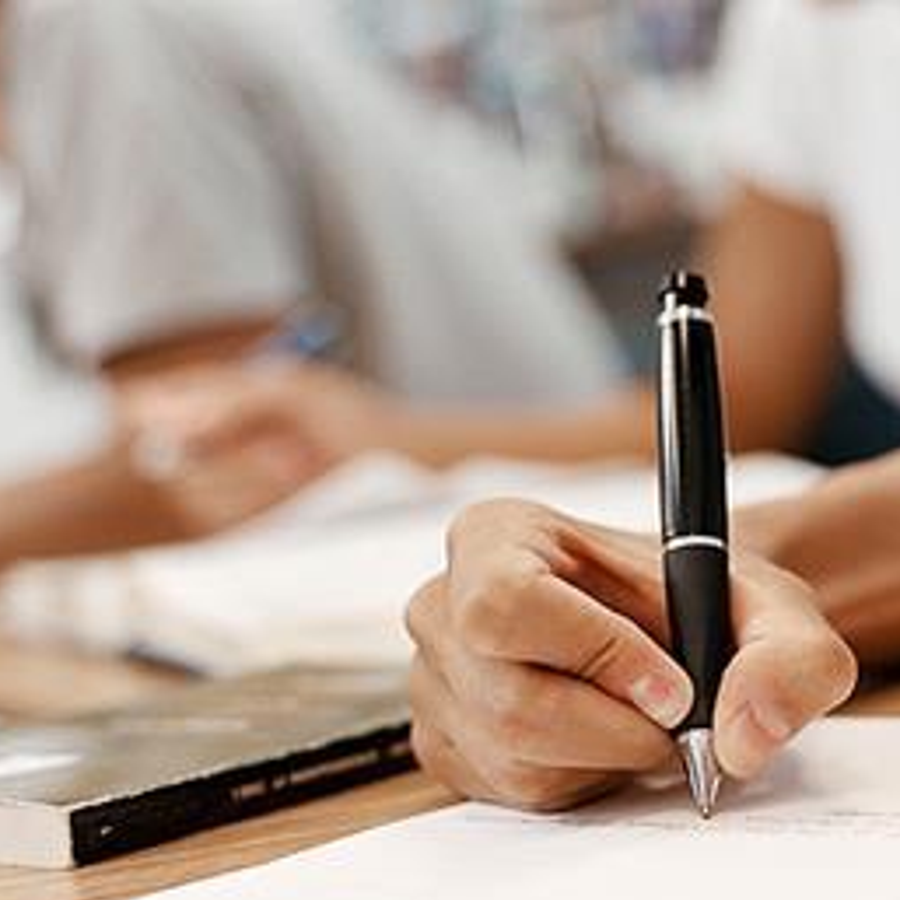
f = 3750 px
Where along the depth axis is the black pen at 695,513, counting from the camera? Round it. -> Roughly 0.9 m
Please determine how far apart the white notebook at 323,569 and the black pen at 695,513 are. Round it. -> Roughly 0.4 m
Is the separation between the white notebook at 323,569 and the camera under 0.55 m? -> No
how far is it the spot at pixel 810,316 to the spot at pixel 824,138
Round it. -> Roughly 0.1 m
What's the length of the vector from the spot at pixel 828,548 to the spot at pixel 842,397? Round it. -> Roughly 0.7 m
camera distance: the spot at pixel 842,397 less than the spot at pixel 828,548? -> No
